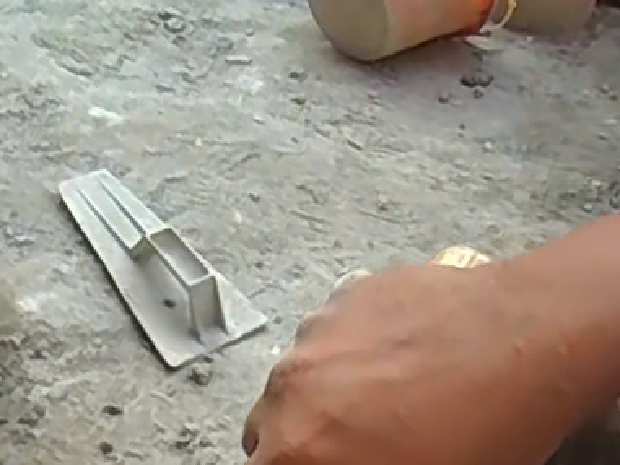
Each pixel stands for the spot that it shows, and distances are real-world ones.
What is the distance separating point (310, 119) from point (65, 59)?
0.412 metres

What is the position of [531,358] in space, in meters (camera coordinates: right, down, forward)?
(0.066, 0.038, 0.283)

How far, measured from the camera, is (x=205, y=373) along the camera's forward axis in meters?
0.902

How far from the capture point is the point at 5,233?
1.062 meters

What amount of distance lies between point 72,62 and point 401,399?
1.255 meters

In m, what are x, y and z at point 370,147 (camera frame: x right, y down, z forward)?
(0.081, -0.116, 1.264)

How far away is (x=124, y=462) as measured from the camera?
836 millimetres

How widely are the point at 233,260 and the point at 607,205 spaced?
19.95 inches

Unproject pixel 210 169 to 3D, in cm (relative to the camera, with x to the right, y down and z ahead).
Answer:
(-12.3, -7.8, 115.6)

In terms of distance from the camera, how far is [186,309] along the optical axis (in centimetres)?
95.3

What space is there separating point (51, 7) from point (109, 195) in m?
0.711

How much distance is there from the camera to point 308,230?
43.65 inches

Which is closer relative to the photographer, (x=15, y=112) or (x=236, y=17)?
(x=15, y=112)

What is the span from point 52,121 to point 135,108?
0.115 m

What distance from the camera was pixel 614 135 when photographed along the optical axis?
1343mm

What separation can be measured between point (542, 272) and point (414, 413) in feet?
0.209

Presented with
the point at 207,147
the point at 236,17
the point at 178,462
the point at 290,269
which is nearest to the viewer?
the point at 178,462

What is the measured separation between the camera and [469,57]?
1552 mm

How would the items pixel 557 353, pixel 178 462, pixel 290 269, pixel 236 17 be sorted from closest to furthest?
pixel 557 353, pixel 178 462, pixel 290 269, pixel 236 17

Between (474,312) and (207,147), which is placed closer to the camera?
(474,312)

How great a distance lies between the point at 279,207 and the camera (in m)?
1.127

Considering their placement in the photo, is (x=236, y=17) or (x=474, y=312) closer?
(x=474, y=312)

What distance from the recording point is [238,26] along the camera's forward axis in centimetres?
161.5
